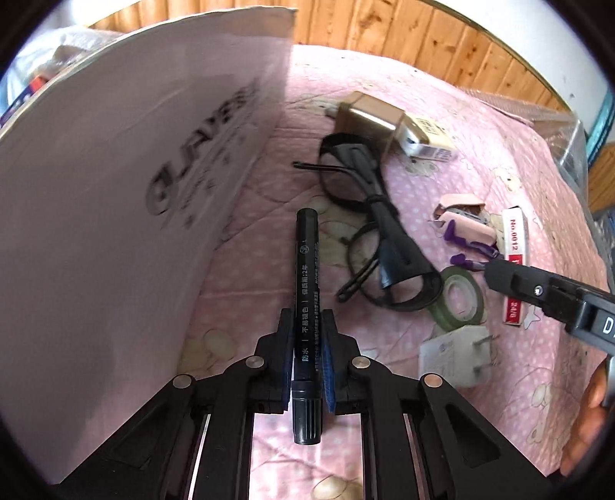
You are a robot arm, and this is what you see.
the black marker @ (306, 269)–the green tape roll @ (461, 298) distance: 114 millimeters
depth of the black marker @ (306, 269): 130 millimeters
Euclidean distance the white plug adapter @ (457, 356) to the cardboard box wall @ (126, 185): 186 millimeters
